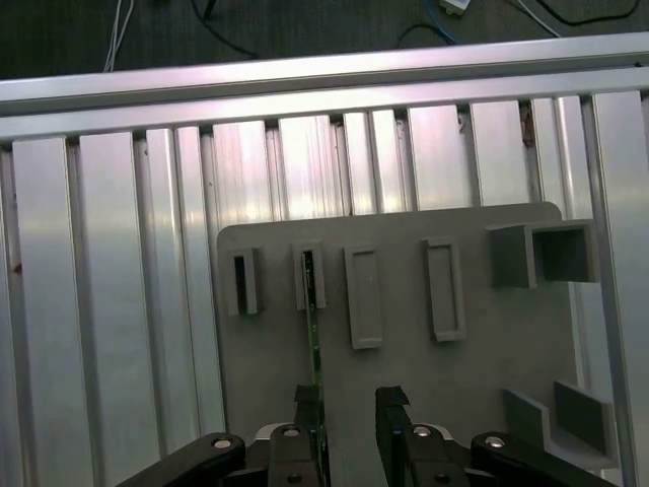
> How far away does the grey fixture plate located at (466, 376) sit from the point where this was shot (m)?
Roughly 0.234 m
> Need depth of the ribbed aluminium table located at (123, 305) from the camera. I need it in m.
Roughly 0.236 m
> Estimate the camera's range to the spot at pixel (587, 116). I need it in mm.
Roughly 254 mm
